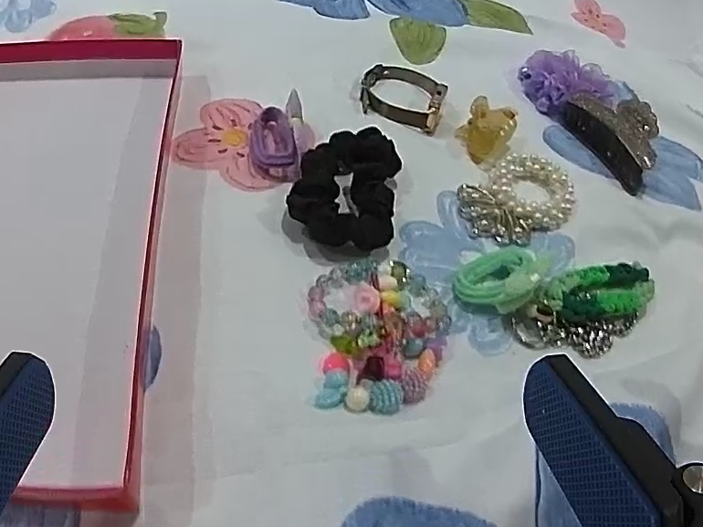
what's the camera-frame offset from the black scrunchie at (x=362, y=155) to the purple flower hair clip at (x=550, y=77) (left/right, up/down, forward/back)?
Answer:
right 167 millimetres / up 73 millimetres / forward 97 millimetres
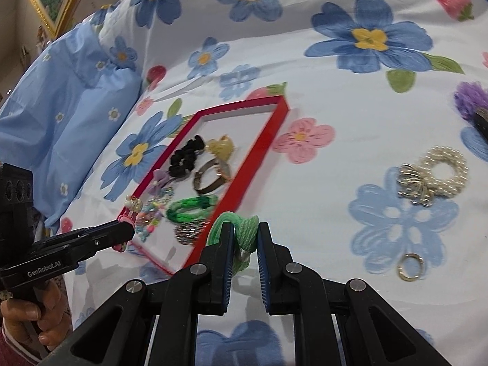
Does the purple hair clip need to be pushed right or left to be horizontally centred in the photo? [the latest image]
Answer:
right
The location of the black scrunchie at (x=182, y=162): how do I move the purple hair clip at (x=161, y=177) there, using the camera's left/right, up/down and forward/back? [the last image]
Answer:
right 29 millimetres / up 26 millimetres / forward 26 millimetres
